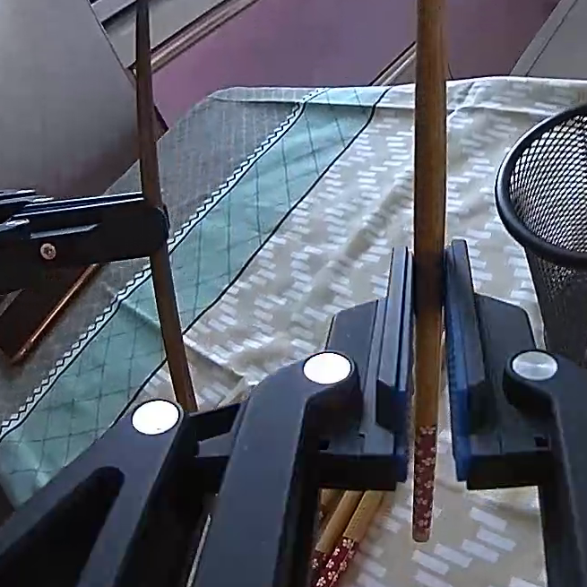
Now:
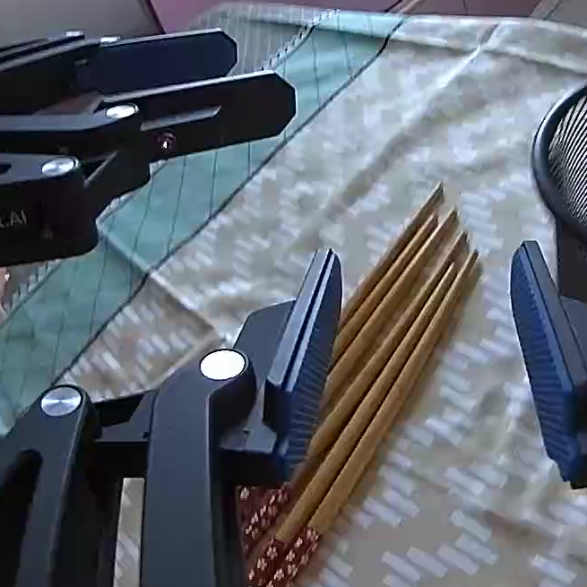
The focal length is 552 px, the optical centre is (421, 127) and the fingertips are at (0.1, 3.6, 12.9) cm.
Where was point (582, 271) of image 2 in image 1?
[562, 285]
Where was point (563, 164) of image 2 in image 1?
[527, 197]
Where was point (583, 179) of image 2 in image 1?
[552, 209]
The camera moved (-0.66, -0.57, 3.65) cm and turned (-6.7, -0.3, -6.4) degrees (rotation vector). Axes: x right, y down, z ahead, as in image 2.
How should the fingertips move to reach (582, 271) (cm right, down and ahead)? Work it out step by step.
Match in image 1: (562, 285)
Lens distortion: too large to triangulate
Estimated depth ≈ 15.4 cm
Right of the camera ≈ 4.8 cm
Down from the camera ≈ 4.2 cm
Offset = (right, down, depth) - fingertips = (4.8, 4.2, 15.4) - (0.1, 3.6, 12.9) = (4.7, 0.6, 2.5) cm
Is that point where the fingertips would close? no
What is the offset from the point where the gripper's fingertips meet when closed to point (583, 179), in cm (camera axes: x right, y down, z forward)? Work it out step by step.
Match in image 1: (552, 209)
Lens distortion: too large to triangulate
Estimated depth ≈ 19.1 cm
Right of the camera ≈ 5.8 cm
Down from the camera ≈ 1.9 cm
Offset = (right, down, depth) - fingertips = (5.8, 1.9, 19.1) - (0.1, 3.6, 12.9) = (5.7, -1.7, 6.2) cm
Is that point where the fingertips would close? no
